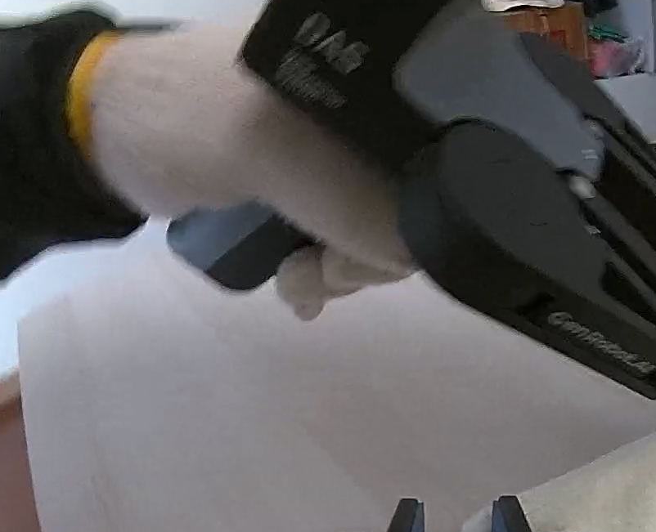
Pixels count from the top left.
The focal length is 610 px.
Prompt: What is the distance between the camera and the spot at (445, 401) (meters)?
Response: 0.232 meters

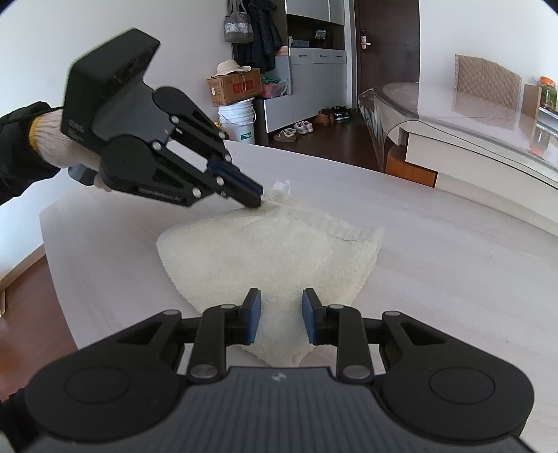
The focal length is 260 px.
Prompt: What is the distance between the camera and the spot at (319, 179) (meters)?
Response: 0.334 meters

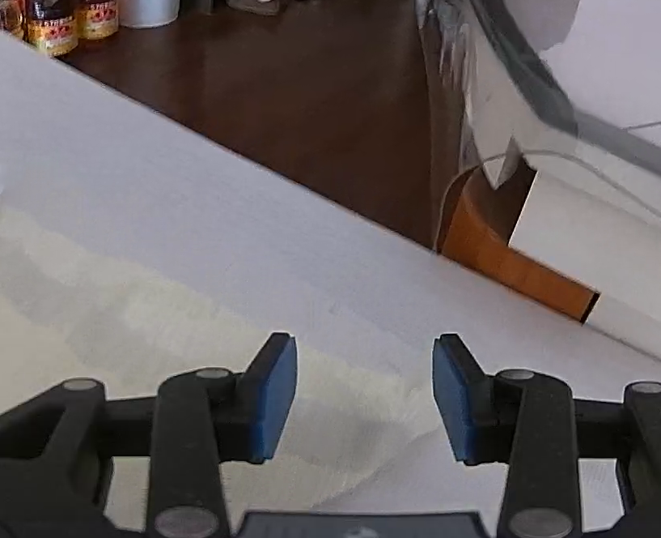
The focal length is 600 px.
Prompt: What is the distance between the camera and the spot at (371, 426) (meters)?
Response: 0.212 meters

